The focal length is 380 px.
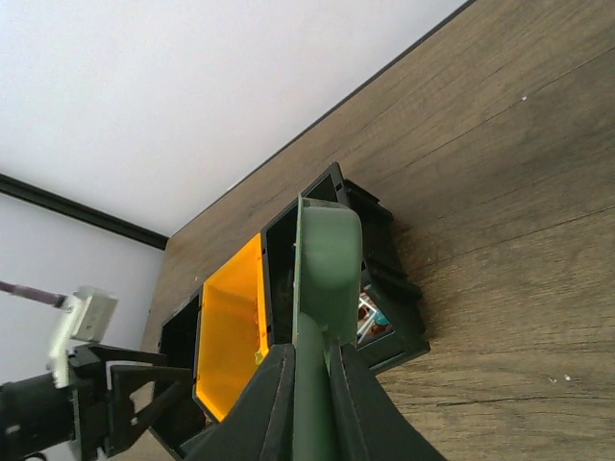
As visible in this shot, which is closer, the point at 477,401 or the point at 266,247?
the point at 477,401

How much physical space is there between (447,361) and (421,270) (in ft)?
0.267

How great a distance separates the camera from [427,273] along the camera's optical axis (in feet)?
1.073

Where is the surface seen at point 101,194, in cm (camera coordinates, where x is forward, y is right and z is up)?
(82.3, -45.1, 7.9)

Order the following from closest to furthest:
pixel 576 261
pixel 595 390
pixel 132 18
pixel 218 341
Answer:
pixel 595 390, pixel 576 261, pixel 218 341, pixel 132 18

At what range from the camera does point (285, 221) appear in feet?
1.320

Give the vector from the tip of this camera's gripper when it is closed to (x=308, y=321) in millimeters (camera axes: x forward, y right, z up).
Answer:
(17, -1, 7)

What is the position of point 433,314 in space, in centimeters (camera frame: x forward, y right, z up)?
(30.7, 10.5, -6.9)

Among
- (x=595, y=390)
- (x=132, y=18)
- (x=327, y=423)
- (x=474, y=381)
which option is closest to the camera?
(x=327, y=423)

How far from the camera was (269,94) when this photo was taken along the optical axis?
577 millimetres

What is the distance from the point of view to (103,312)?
0.321 meters

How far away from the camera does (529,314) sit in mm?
252

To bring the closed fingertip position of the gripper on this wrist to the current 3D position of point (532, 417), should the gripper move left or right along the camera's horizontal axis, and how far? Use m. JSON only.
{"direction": "right", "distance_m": 0.139}

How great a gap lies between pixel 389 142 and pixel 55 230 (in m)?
0.769

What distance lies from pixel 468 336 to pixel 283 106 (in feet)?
1.474

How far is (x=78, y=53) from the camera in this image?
529 mm

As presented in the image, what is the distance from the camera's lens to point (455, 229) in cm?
32.2

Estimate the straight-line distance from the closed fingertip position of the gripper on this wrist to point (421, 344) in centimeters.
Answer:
19.8

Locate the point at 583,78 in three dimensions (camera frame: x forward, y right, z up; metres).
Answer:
(0.285, 0.213, 0.117)

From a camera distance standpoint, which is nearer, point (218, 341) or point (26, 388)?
point (26, 388)

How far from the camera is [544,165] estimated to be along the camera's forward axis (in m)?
0.283

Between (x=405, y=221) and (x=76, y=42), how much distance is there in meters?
0.508

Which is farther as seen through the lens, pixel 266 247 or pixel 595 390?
pixel 266 247

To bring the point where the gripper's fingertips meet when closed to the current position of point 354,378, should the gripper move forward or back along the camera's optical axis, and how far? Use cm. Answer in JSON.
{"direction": "back", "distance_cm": 2.3}

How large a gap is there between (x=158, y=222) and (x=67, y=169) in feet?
0.740

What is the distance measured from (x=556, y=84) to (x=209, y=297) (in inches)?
16.25

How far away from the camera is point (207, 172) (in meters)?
0.742
